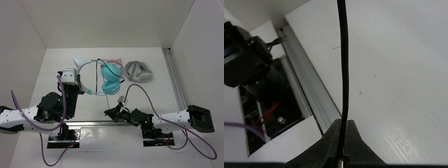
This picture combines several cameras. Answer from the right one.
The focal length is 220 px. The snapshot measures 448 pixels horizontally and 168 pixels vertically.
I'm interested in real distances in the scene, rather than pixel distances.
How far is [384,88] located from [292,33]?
1.104 ft

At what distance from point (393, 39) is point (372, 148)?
0.723 ft

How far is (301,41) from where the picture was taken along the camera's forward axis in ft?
1.767

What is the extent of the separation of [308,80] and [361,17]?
0.634ft

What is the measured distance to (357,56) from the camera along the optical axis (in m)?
0.429

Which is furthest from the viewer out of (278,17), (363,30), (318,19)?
(278,17)

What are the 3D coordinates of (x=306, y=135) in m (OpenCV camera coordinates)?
(-0.047, 0.081, 0.349)

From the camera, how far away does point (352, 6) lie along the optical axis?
549 mm

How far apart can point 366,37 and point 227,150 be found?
337mm

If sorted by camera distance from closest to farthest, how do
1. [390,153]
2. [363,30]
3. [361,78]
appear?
1. [390,153]
2. [361,78]
3. [363,30]

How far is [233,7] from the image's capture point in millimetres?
597

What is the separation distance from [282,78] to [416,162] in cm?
28.7

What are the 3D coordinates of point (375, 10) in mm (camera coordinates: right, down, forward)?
(90, -166, 503)

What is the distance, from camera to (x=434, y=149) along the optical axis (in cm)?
26.4

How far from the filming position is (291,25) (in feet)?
1.982

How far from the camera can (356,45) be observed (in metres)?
0.452

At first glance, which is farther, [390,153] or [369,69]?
[369,69]

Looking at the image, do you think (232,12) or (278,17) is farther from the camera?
(278,17)

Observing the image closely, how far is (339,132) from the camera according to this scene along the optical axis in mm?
117

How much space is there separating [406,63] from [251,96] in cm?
31.6

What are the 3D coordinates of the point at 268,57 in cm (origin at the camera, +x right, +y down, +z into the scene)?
(-10.7, -4.2, 36.5)

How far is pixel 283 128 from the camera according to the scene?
37.7 centimetres

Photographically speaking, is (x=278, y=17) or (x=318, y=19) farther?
(x=278, y=17)
